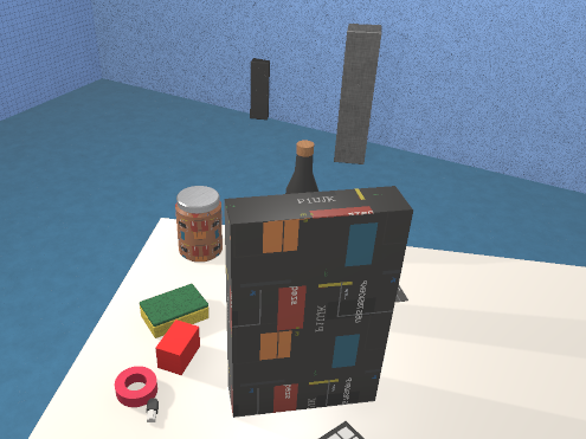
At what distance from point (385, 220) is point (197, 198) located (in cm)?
47.5

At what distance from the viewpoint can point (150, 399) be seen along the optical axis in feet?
2.595

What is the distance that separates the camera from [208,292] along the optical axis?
3.309ft

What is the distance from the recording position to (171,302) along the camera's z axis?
93.3 cm

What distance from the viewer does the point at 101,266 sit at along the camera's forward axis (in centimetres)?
228.9

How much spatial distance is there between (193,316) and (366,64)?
2197mm

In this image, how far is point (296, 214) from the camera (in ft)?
2.083

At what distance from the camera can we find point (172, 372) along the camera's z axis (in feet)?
2.780

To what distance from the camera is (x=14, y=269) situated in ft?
7.361

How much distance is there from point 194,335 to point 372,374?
0.270 m

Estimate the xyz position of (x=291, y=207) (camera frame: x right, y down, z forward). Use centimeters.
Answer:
(-0.2, -1.3, 64.7)

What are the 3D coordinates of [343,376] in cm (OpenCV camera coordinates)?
(6.9, 21.5, 78.7)

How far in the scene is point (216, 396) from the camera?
2.677 feet

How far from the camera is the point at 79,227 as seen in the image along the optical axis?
2.518 m

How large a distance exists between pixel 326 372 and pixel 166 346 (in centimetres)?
24.1

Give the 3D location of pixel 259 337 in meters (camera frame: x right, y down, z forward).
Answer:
(-0.042, 0.149, 0.714)

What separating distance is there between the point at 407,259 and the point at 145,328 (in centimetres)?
51.5
